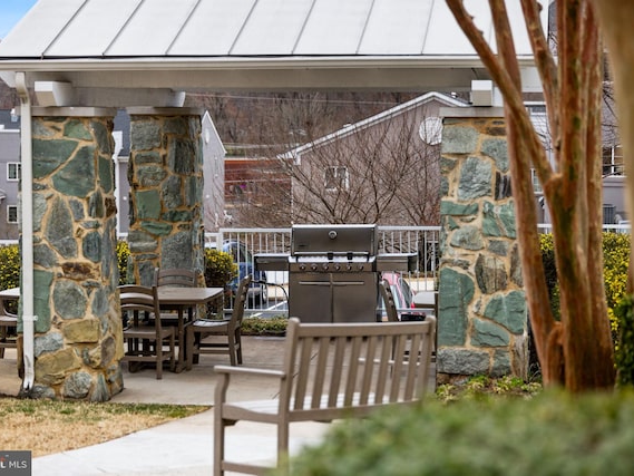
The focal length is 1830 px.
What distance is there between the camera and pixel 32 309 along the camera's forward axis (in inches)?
566

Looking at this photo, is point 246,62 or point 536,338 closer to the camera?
point 536,338

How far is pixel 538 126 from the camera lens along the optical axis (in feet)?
124

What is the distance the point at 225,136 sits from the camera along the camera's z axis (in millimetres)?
51626

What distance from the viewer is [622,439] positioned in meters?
3.36

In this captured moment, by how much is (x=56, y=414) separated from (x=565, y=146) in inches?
252

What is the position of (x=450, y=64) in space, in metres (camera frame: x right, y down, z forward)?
(1.01, -1.31, 13.82)

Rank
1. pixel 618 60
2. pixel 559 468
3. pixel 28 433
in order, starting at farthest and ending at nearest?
pixel 28 433
pixel 618 60
pixel 559 468

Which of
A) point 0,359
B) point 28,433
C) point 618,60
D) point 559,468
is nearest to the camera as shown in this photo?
point 559,468

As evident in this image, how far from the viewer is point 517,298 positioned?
548 inches

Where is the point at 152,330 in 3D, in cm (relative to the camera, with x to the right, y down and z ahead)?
(-148, 83, 1643)

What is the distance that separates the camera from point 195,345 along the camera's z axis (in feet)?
58.4

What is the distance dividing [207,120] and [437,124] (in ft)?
68.7

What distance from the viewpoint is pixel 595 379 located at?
7.52 metres

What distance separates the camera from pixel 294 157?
36182mm

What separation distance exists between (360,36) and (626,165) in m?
10.4

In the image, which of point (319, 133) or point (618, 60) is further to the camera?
point (319, 133)

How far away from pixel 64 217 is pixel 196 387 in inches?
87.6

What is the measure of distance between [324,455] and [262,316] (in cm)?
2001

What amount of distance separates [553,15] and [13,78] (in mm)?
27518

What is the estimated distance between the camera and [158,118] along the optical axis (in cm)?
1998

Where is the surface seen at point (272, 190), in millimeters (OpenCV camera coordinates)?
(-980, -1053, 40322)

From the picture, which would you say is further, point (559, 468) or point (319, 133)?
point (319, 133)
